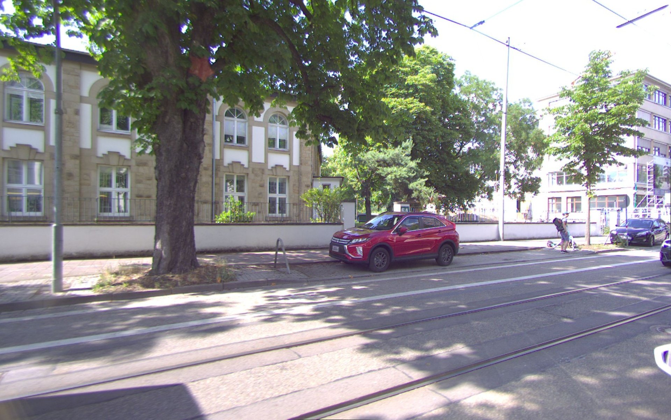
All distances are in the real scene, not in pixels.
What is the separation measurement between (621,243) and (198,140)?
20.9m

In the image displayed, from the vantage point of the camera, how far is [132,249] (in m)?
10.9

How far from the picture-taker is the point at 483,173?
1107 inches

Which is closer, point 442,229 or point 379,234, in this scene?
point 379,234

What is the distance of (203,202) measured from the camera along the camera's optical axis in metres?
17.5

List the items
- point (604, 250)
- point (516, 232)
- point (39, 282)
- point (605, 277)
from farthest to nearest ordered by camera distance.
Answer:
point (516, 232), point (604, 250), point (605, 277), point (39, 282)

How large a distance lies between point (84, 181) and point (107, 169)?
121 centimetres

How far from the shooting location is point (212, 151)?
17.7m

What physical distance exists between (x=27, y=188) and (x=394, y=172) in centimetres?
1820

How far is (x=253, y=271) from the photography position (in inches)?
333

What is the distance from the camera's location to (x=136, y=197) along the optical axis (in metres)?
16.2

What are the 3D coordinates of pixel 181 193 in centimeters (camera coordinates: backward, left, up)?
(-772, 352, 41)

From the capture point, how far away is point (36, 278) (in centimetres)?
720

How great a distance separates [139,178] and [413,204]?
1573 centimetres

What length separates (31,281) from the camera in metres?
7.01

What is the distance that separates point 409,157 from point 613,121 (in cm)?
1371

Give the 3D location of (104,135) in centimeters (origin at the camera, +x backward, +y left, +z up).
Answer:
(-1557, 1056, 334)

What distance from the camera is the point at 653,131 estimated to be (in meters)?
52.4

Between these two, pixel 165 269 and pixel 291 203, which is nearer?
pixel 165 269

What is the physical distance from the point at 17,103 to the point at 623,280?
21.6 metres

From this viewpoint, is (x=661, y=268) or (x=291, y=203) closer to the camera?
(x=661, y=268)

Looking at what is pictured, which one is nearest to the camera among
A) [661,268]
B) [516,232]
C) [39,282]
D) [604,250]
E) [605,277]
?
[39,282]

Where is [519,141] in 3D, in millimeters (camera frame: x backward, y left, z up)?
(-31098, -16350, 6171)
